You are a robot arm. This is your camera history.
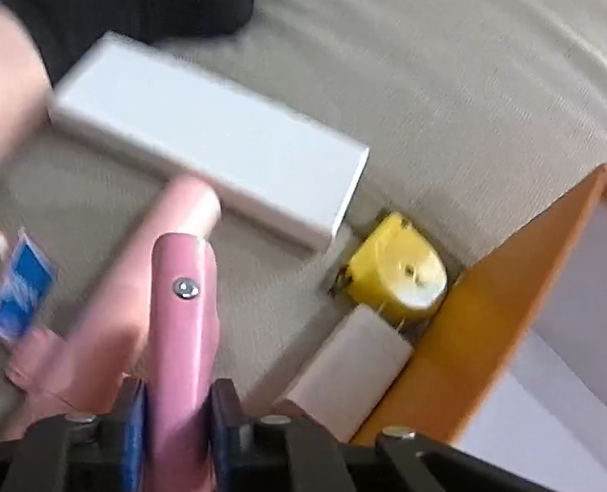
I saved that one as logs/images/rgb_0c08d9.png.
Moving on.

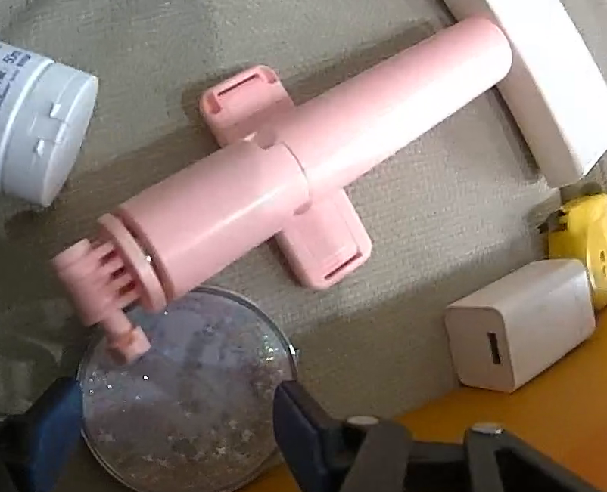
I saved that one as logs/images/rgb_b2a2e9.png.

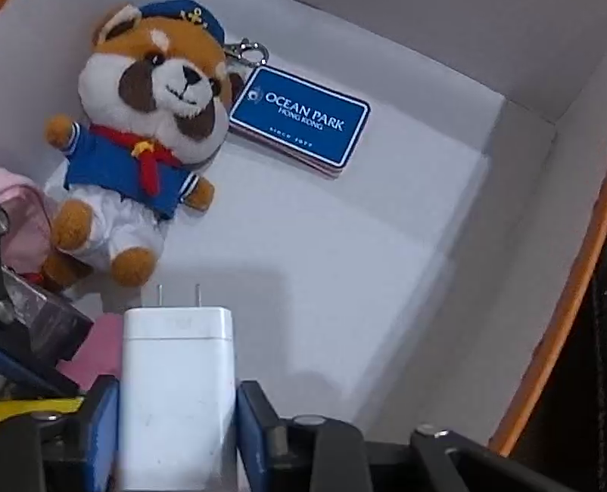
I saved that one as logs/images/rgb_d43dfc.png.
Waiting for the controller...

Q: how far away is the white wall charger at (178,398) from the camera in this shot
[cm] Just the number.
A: 12.1
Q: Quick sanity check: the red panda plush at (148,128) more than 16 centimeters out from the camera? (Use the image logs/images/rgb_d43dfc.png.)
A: Yes
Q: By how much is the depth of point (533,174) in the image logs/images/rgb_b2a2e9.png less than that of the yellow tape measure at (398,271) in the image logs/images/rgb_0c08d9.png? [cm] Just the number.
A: 3.8
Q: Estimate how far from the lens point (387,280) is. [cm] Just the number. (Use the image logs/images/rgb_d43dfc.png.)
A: 23.9
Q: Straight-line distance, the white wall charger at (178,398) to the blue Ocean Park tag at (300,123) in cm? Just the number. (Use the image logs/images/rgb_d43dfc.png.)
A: 16.3
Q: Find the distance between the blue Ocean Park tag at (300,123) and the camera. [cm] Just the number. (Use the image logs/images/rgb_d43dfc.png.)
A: 25.5
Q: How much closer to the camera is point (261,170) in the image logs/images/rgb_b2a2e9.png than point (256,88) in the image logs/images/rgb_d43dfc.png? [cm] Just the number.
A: 11.0
